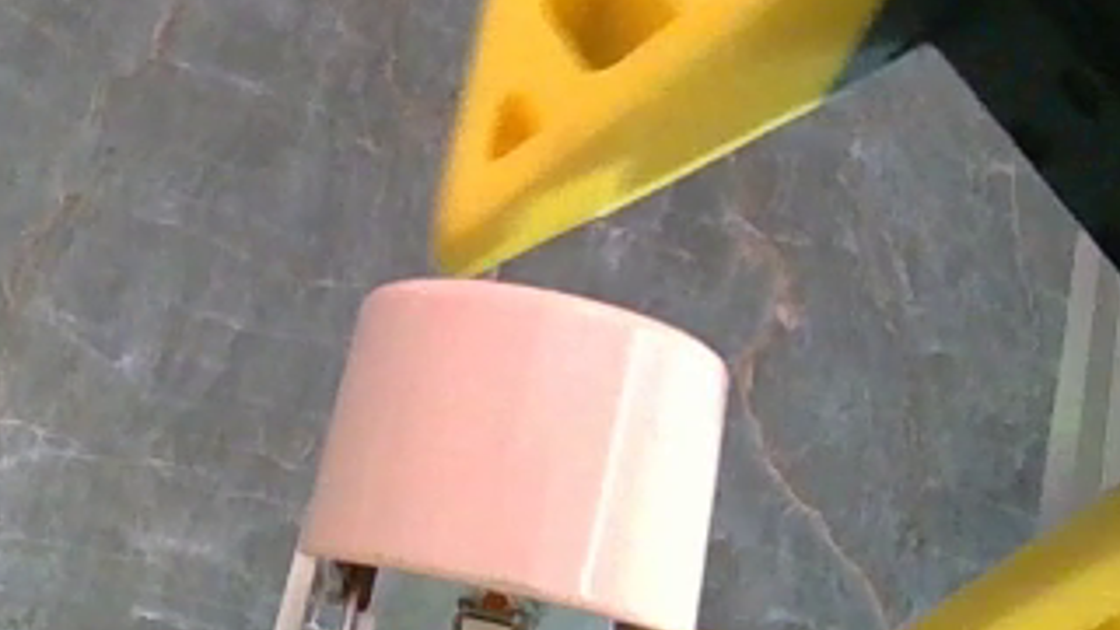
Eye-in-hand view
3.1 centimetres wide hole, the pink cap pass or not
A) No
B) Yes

B

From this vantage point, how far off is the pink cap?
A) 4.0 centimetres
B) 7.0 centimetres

B

